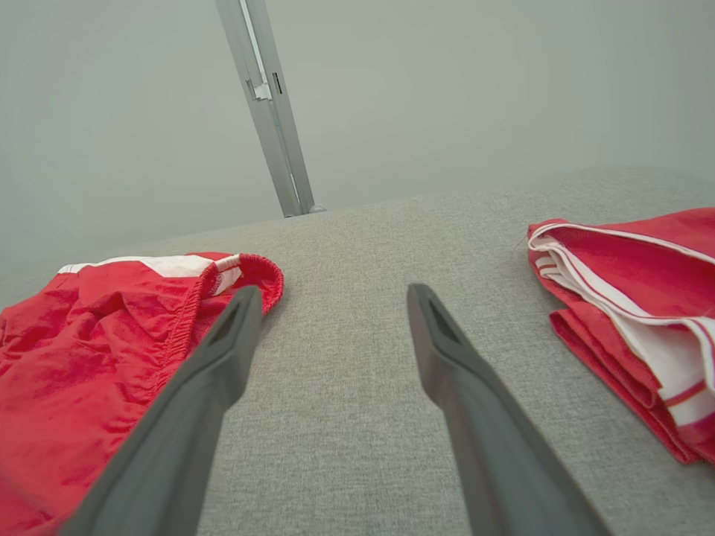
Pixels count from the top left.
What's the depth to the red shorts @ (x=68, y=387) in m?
0.226 m.
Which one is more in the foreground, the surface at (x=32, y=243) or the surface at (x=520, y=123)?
The surface at (x=520, y=123).
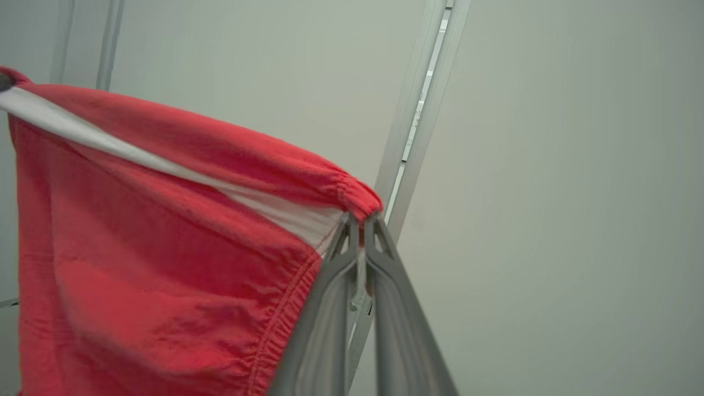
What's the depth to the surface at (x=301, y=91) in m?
0.558 m.
